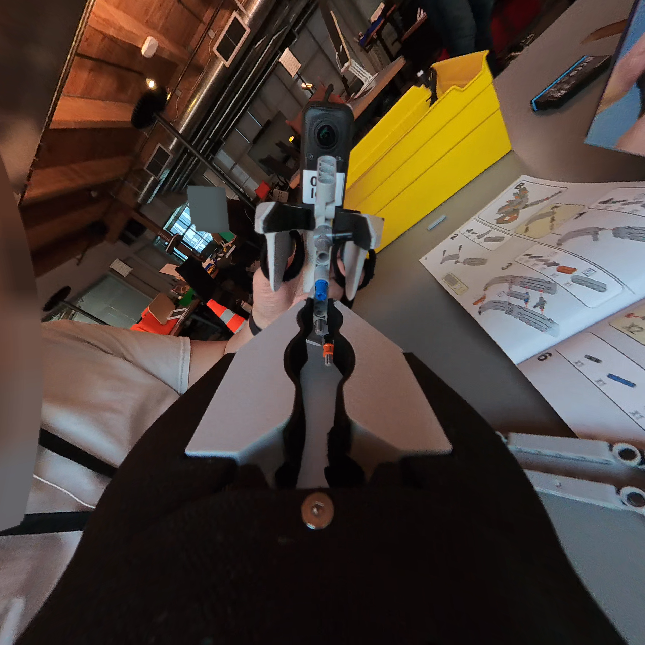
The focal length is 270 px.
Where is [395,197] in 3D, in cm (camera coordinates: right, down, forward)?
(9.4, -16.0, 34.7)

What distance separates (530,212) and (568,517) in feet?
0.738

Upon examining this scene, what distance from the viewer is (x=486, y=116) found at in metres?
0.289

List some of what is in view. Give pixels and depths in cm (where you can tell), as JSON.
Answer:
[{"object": "yellow bin", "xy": [436, 146], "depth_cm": 30.8}, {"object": "grey beam assembly", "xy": [323, 244], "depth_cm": 12.6}, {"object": "worktop", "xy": [419, 331], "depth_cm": 25.0}, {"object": "blue pin", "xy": [320, 289], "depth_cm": 13.5}, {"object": "orange pin", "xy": [327, 349]}]

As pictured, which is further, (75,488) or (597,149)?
(75,488)

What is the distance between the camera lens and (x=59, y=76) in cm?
204.3

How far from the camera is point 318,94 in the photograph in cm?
216.4

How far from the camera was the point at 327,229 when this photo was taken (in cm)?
12.5

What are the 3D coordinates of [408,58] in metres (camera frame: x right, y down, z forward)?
(1.299, -3.973, 4.080)

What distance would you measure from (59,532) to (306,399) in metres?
0.249

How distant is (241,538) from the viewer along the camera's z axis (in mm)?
47

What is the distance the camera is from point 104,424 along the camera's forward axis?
0.308 metres

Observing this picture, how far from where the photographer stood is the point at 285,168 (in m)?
1.879

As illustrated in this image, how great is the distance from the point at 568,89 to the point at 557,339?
12.14 inches

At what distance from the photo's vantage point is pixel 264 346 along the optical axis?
0.098 metres

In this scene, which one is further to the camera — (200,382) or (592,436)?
(592,436)

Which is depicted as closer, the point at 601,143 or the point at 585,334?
the point at 585,334

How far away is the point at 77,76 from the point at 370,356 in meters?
5.865
